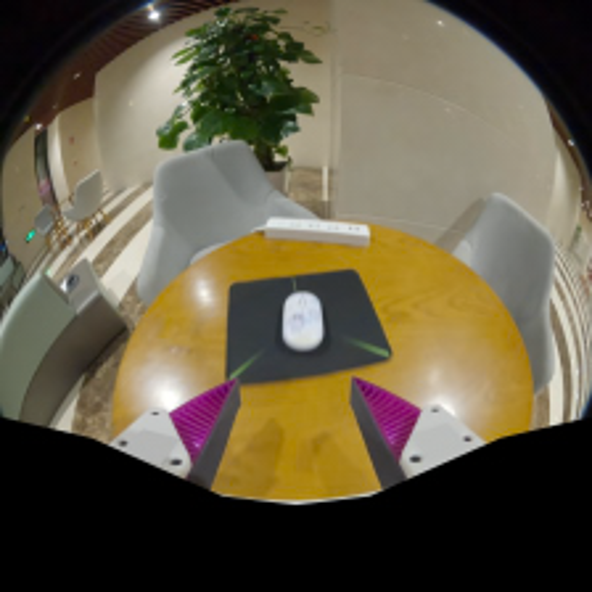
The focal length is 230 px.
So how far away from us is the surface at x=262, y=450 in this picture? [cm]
24.0 cm
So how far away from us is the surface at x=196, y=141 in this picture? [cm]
95.4 cm
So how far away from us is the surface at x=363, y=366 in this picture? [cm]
31.4 cm
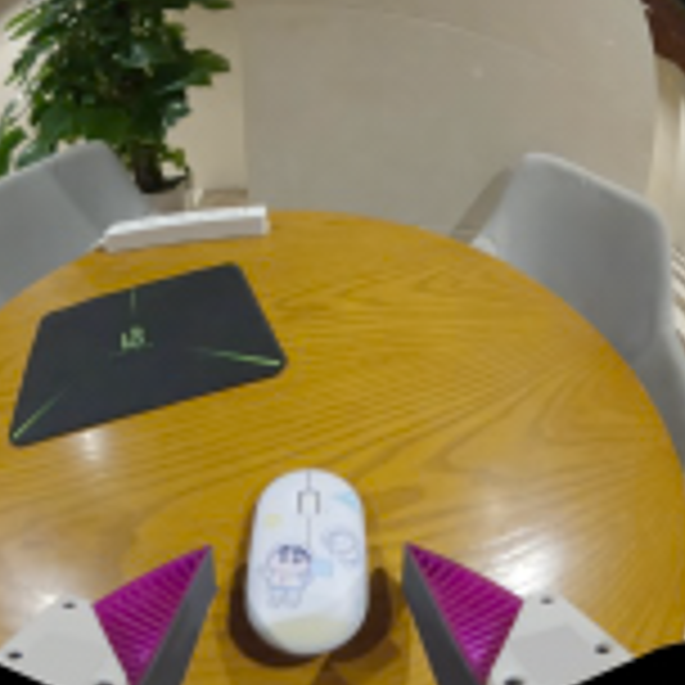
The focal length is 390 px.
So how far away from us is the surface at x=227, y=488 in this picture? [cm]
22.3 cm
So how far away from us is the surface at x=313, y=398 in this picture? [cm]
28.7 cm
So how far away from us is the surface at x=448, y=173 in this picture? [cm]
100.1 cm
